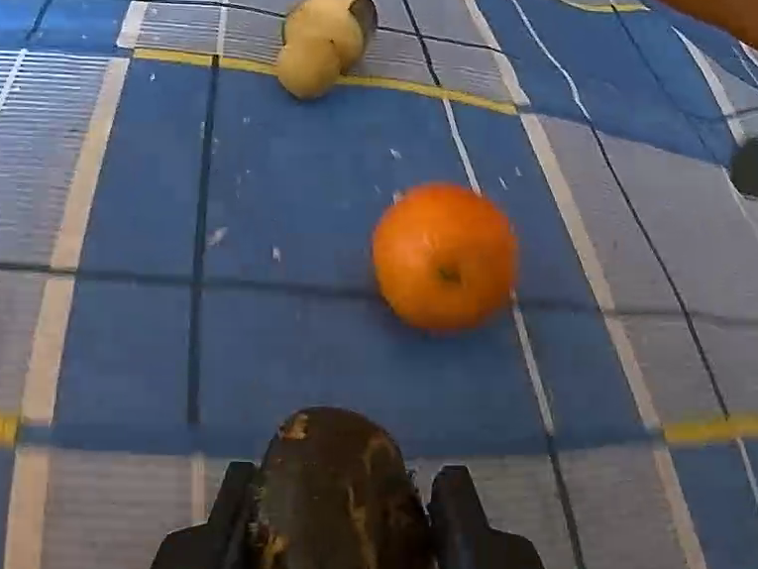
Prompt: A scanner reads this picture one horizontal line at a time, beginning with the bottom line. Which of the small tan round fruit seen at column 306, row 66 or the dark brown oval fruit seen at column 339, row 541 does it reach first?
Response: the dark brown oval fruit

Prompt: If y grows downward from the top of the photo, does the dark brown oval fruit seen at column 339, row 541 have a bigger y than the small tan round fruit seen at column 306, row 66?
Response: yes

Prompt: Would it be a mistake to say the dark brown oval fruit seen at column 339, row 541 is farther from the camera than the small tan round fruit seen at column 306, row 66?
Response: yes

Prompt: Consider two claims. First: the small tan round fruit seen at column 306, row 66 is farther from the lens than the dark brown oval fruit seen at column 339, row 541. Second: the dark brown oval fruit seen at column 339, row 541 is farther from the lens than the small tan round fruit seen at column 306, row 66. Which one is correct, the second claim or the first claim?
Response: the first claim

